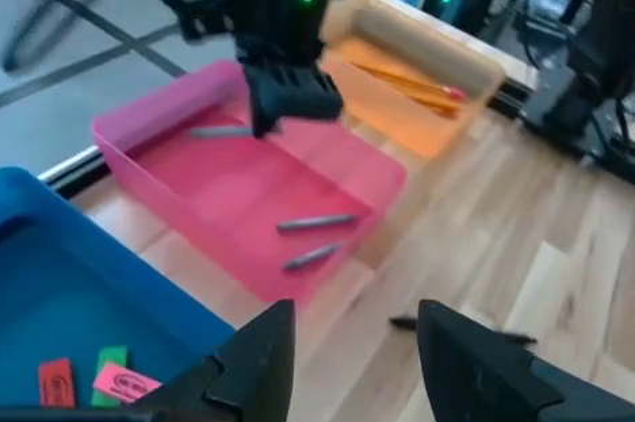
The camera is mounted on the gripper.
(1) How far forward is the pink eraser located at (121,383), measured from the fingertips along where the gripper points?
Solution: 16.8 centimetres
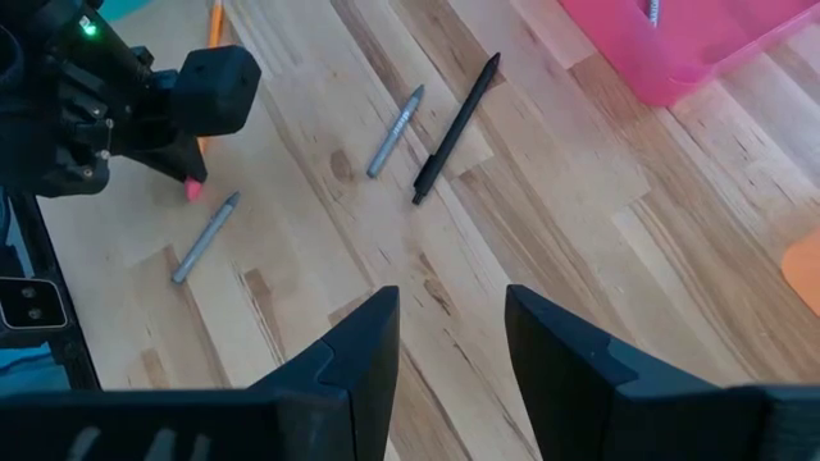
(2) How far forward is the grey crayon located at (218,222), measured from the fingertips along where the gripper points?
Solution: 22.5 centimetres
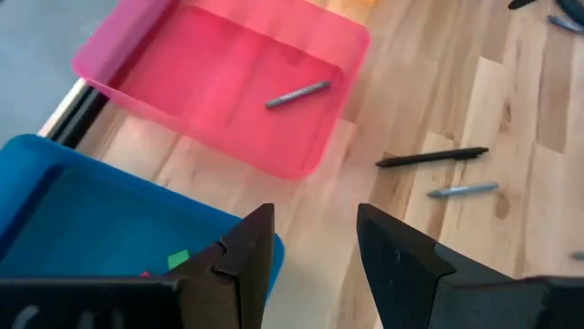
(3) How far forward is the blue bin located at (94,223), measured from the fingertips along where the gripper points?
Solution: 16.0 centimetres
